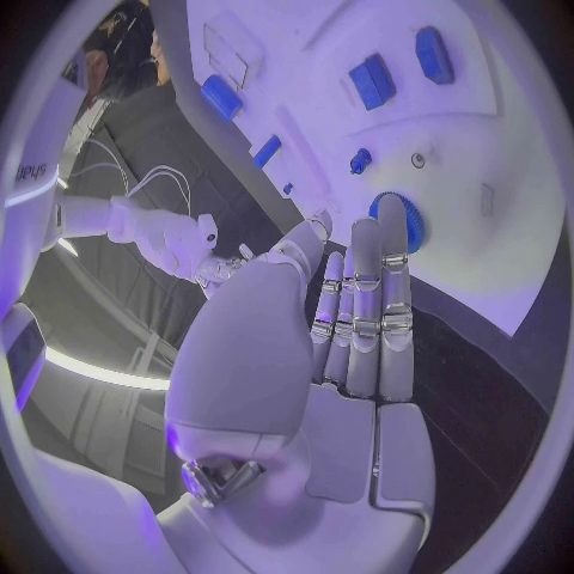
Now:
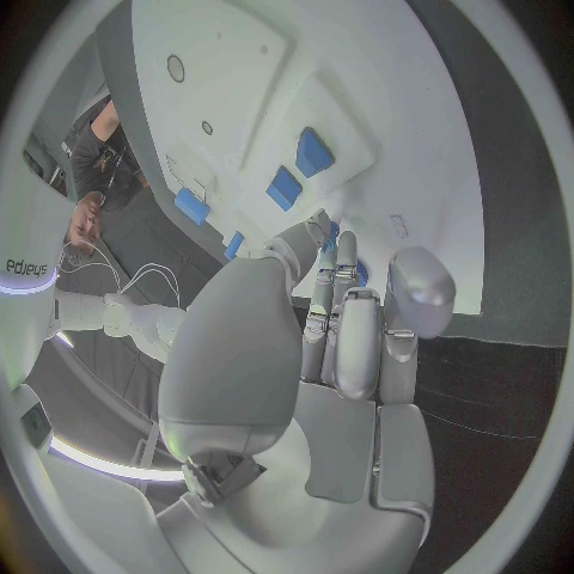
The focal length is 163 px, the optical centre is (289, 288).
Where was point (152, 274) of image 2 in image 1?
[163, 178]
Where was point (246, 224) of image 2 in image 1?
[289, 127]
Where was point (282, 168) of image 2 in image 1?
[377, 56]
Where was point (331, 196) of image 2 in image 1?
[425, 124]
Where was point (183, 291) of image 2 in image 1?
[195, 200]
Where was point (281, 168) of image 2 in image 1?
[375, 56]
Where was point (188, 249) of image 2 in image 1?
[205, 159]
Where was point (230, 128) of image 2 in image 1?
out of view
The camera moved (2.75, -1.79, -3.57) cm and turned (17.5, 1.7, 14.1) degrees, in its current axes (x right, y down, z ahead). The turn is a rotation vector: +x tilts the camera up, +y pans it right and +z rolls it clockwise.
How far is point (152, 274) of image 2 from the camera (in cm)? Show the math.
Same point in image 1: (163, 178)
Lens distortion: too large to triangulate
Estimated depth ≈ 101.2 cm
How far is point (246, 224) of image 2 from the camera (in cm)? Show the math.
Same point in image 1: (289, 127)
Lens distortion: too large to triangulate
Estimated depth ≈ 23.0 cm
